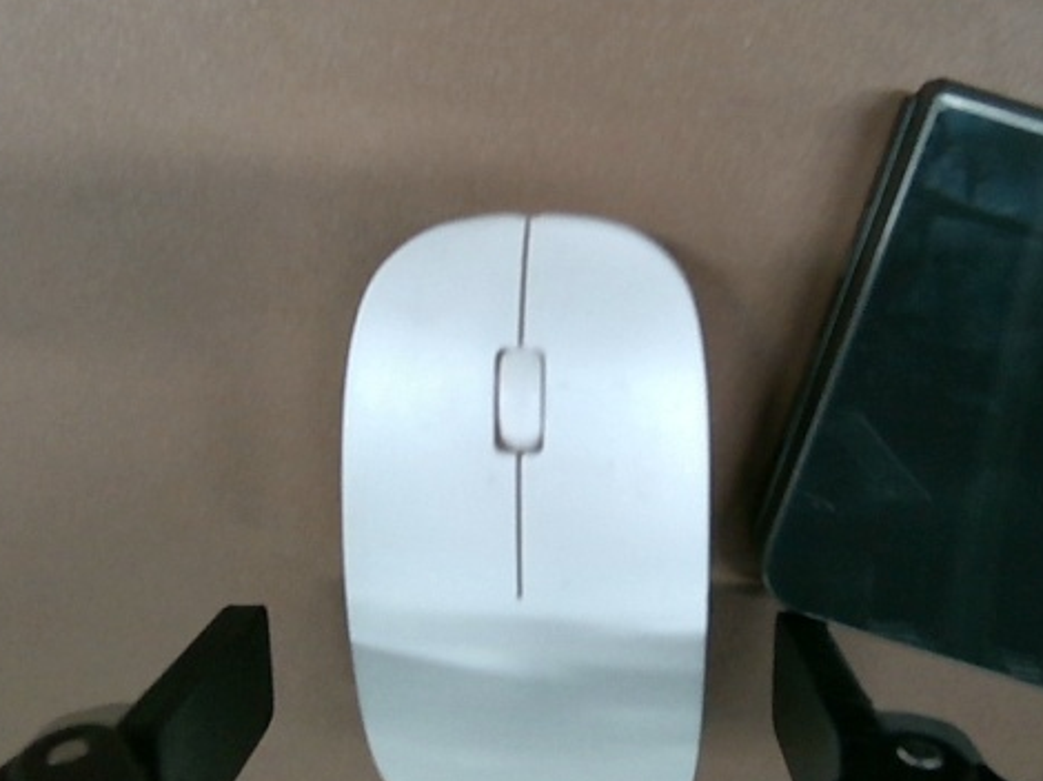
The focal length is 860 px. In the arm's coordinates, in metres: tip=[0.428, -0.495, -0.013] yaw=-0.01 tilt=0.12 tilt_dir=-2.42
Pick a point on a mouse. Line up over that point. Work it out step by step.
Mouse: pixel (529, 376)
Spot straight below the gripper: (523, 665)
Error right in the picture ≈ 0.007 m
Error up in the picture ≈ 0.063 m
Picture right, in the arm's axes = (cos(yaw), sin(yaw)) = (cos(-0.01), sin(-0.01)) = (1.000, -0.010)
Picture up, in the arm's axes = (-sin(yaw), cos(yaw)) = (0.010, 1.000)
Move = error right × picture right + error up × picture up = 0.007 × (1.000, -0.010) + 0.063 × (0.010, 1.000) = (0.008, 0.063) m
Target = tip + move = (0.428, -0.495) + (0.008, 0.063) = (0.436, -0.432) m
Distance to move = √(0.008² + 0.063²) = 0.064 m
Lined up before the move (within 0.02 m)? 0.064 ≥ 0.02, so no
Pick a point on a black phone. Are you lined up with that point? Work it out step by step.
Black phone: pixel (1026, 487)
Spot straight below the gripper: (523, 665)
Error right in the picture ≈ 0.081 m
Error up in the picture ≈ 0.045 m
Picture right, in the arm's axes = (cos(yaw), sin(yaw)) = (cos(-0.01), sin(-0.01)) = (1.000, -0.010)
Picture up, in the arm's axes = (-sin(yaw), cos(yaw)) = (0.010, 1.000)
Move = error right × picture right + error up × picture up = 0.081 × (1.000, -0.010) + 0.045 × (0.010, 1.000) = (0.081, 0.044) m
Target = tip + move = (0.428, -0.495) + (0.081, 0.044) = (0.509, -0.451) m
Distance to move = √(0.081² + 0.044²) = 0.092 m
Lined up (within 0.02 m)? 0.092 ≥ 0.02, so no
